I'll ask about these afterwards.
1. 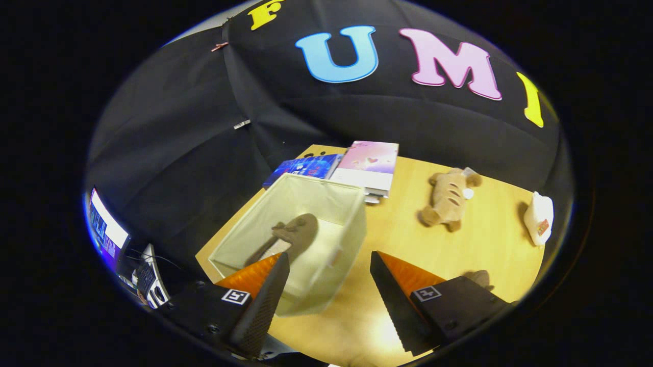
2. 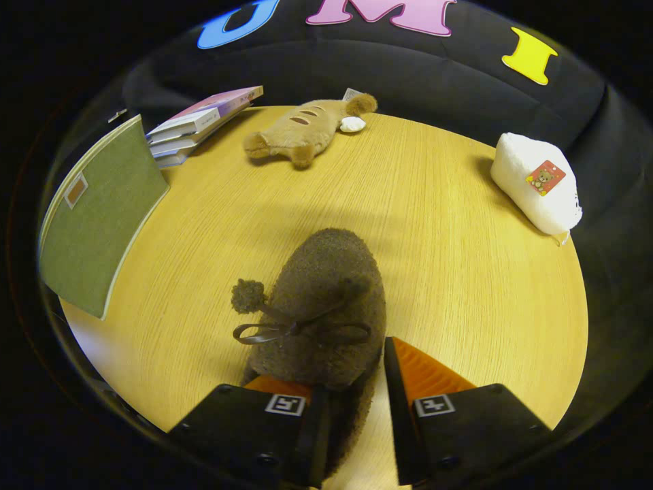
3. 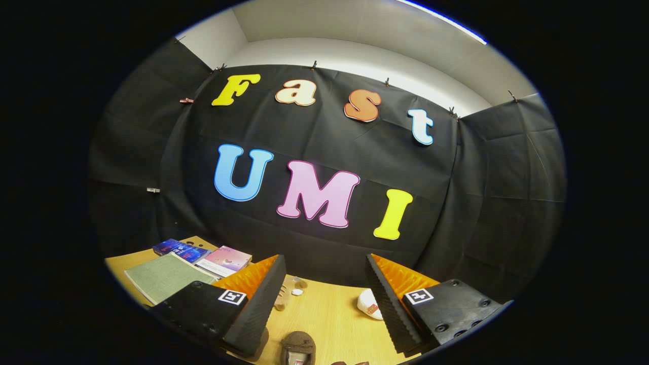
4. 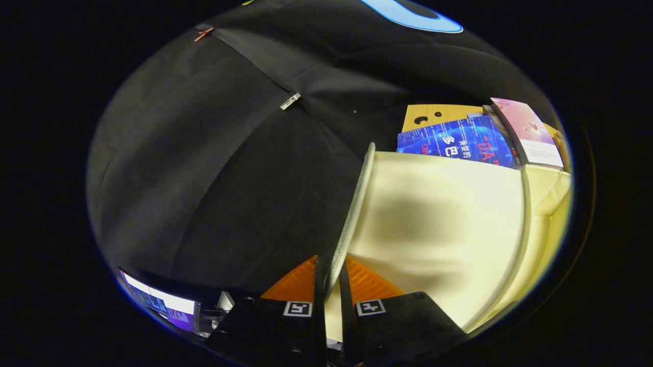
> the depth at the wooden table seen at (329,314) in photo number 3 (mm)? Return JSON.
{"answer_mm": 437}
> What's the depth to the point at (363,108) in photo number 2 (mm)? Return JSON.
{"answer_mm": 307}
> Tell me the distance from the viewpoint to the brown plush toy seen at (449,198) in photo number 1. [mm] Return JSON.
{"answer_mm": 332}
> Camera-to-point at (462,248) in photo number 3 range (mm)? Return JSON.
{"answer_mm": 617}
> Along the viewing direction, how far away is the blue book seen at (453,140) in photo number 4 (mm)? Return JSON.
{"answer_mm": 282}
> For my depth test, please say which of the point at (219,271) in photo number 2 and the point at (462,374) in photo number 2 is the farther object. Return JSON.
{"answer": "point at (219,271) in photo number 2"}
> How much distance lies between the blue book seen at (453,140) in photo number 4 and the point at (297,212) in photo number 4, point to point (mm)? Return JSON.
{"answer_mm": 605}
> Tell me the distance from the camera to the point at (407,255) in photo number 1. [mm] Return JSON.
{"answer_mm": 320}
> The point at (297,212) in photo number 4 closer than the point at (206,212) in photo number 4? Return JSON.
{"answer": false}
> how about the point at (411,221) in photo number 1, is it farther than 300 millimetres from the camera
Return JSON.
{"answer": true}
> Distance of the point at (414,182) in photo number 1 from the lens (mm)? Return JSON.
{"answer_mm": 487}
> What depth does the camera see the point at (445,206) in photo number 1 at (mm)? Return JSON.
{"answer_mm": 326}
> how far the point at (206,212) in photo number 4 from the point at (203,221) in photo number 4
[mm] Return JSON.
{"answer_mm": 33}
